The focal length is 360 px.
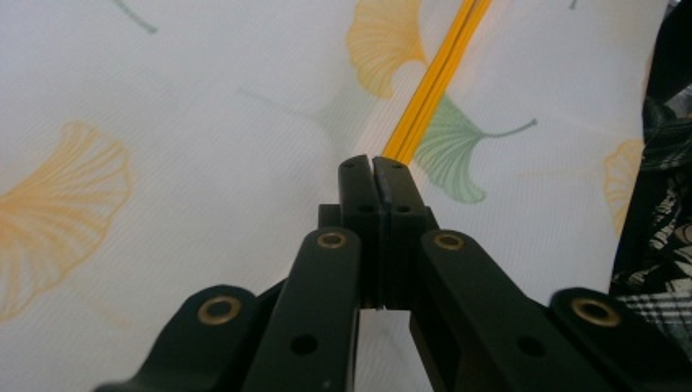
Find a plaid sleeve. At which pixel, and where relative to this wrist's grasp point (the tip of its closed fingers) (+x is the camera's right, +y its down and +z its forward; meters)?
(665,312), offset (0.180, 0.072, 0.096)

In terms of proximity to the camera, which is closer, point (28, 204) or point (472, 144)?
point (28, 204)

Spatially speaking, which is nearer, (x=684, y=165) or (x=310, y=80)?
(x=310, y=80)

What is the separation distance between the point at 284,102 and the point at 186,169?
0.146ft

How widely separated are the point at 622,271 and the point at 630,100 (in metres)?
0.112

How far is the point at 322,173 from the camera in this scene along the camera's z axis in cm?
13.1

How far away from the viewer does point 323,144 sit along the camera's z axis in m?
0.136

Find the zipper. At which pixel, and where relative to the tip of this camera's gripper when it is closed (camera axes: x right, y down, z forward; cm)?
[433, 80], offset (3.4, -4.6, 4.8)

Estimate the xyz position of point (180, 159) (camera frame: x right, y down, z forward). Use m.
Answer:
(-0.058, -0.013, 0.123)

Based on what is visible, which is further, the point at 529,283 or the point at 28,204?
the point at 529,283

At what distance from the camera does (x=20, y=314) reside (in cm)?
10.0

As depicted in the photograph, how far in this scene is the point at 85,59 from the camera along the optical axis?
0.129m

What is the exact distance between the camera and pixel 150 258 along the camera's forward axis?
11.1cm

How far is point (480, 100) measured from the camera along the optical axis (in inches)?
6.19

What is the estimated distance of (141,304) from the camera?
0.348 ft

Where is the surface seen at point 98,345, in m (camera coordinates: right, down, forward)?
(-0.071, 0.043, 0.101)

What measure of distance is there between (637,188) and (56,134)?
1.008 feet

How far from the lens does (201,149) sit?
0.126m
